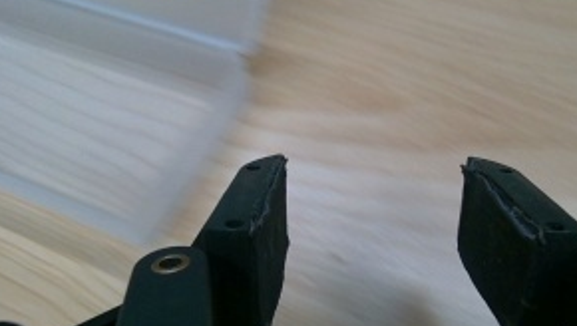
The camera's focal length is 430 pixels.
### Please tell me the depth of the point at x=532, y=144 as seen from the camera. [meters] Tell me briefly.
Maybe 0.149 m.

### Find the real distance, not the image one, between the point at x=532, y=144 and the point at x=44, y=56. [meters] Tell me briefly.
About 0.199 m, straight-line.

### how far is it the point at x=528, y=301 to the point at x=192, y=84
[meters] Tell me briefly.
Roughly 0.146 m in a straight line.

